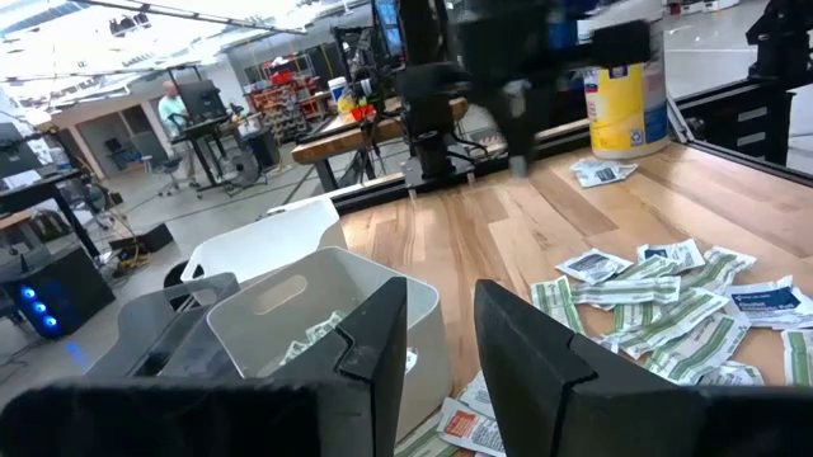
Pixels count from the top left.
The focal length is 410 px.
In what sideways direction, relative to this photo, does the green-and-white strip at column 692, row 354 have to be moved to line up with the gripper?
left
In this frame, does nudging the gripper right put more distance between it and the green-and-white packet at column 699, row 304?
no
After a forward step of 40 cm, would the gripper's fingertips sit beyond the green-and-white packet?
yes
